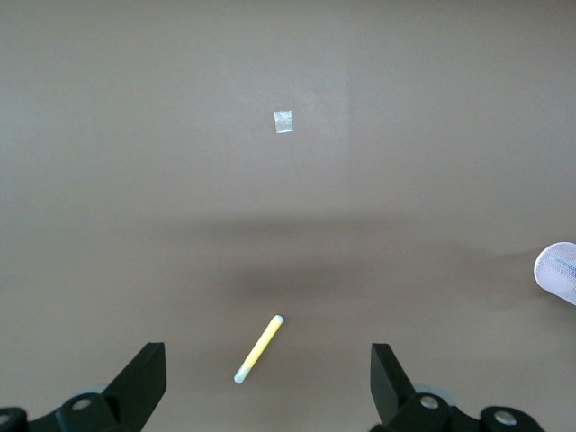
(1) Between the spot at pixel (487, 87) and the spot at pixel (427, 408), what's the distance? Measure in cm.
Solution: 51.6 centimetres
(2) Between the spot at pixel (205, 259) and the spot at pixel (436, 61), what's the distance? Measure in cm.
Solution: 44.1 centimetres
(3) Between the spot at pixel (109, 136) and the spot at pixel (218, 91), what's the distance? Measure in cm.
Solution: 17.3 centimetres
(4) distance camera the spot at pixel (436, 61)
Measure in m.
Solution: 0.483 metres
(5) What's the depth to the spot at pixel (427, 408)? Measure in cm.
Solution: 10.1 centimetres
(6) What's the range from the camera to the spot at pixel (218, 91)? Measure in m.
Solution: 0.492 metres
